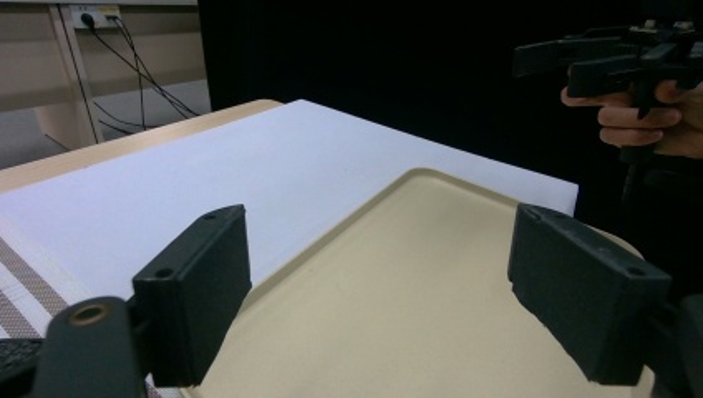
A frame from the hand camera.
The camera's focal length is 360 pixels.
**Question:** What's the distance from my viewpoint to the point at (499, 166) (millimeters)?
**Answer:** Around 570 mm.

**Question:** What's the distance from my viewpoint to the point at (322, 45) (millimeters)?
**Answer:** Around 1058 mm.

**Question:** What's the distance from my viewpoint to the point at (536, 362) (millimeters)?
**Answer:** Around 263 mm.

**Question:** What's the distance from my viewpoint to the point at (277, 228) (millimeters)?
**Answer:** Around 373 mm.

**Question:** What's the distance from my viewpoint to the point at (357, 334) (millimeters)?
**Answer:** Around 269 mm.

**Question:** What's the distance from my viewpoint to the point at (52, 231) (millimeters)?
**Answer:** Around 327 mm.

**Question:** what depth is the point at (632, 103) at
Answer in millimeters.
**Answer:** The depth is 310 mm.

